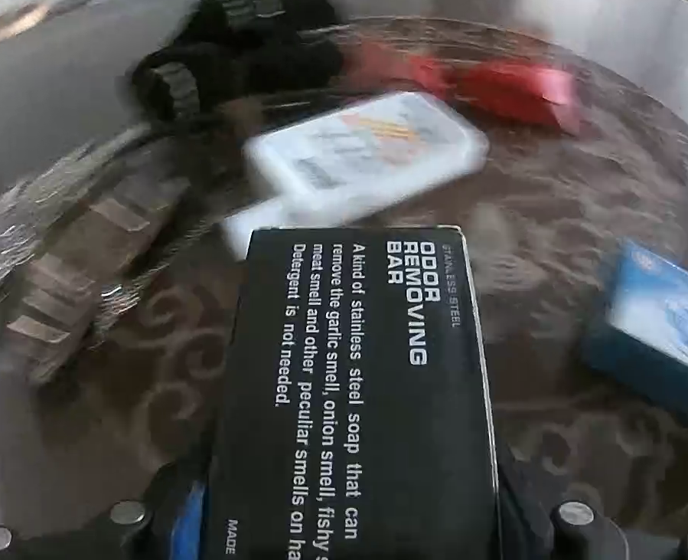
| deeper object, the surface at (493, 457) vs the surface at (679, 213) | the surface at (679, 213) |
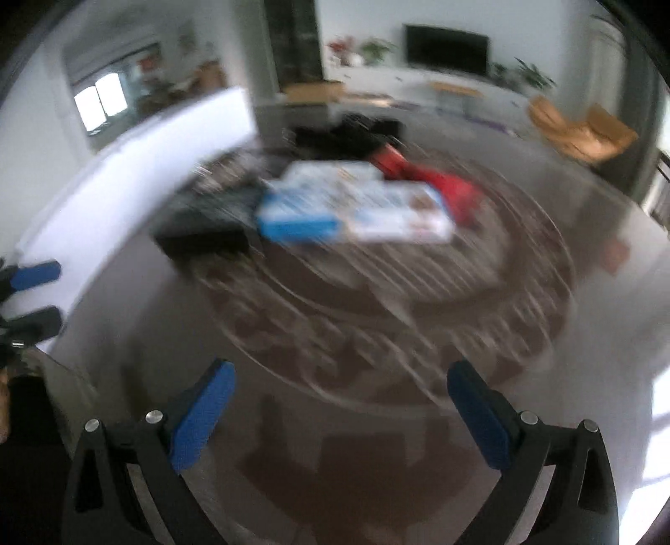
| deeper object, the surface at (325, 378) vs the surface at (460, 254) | the surface at (460, 254) |
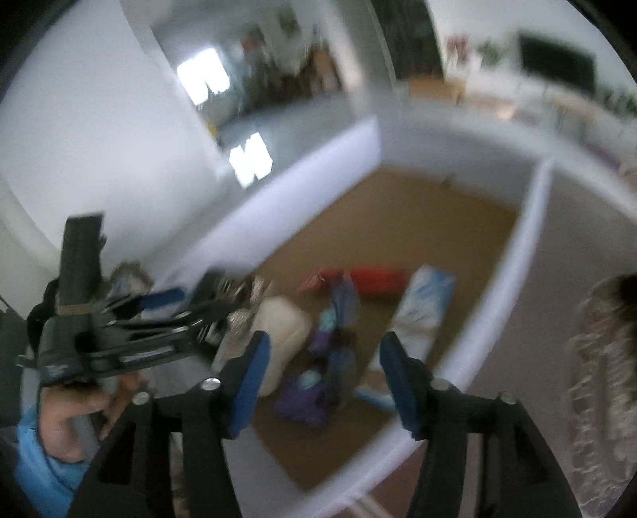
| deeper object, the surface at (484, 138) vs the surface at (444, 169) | the surface at (444, 169) |
